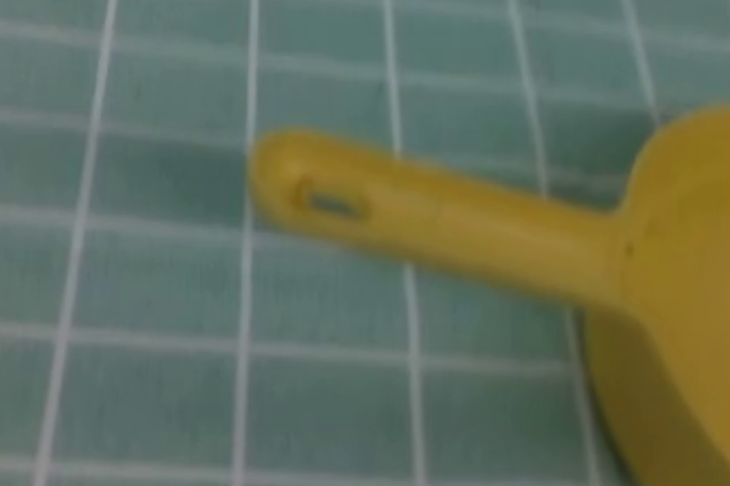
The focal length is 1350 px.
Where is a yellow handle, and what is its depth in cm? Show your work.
Location: (325, 187)
Edge pixels: (426, 263), (450, 172)
Span in pixels = √((450 - 426)² + (263 - 172)²) = 94 px
Physical span ≈ 2.7 cm
Depth = focal length × physical span / span in pixels = 1350 × 2.7 / 94 = 38.8 cm
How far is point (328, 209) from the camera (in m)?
0.382
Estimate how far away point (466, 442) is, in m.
0.388
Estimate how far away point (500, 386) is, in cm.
40.4
